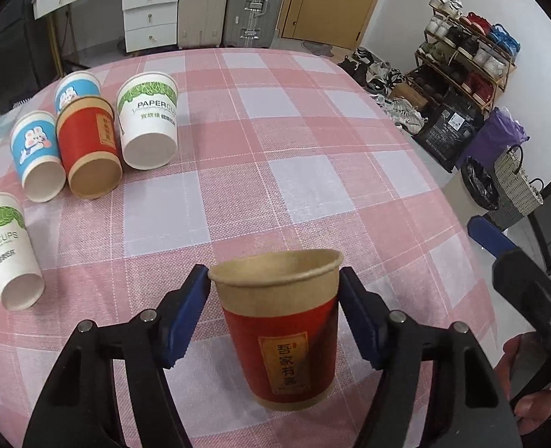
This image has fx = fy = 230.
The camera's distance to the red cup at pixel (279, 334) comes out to 9 cm.
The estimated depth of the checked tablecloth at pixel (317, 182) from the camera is 24 cm.
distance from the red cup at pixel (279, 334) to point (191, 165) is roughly 19 cm
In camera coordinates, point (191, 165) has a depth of 22 cm.
